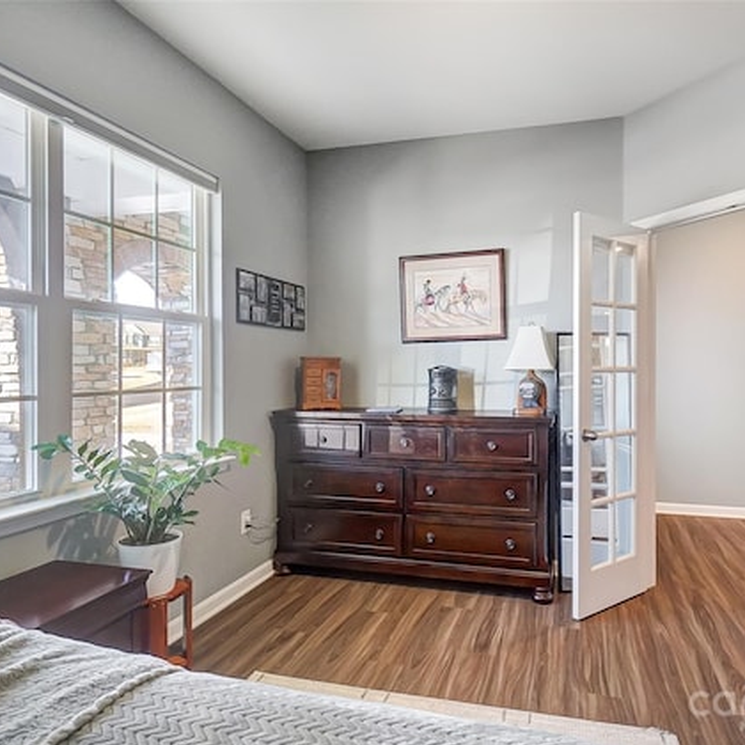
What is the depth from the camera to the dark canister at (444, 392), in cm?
297.1
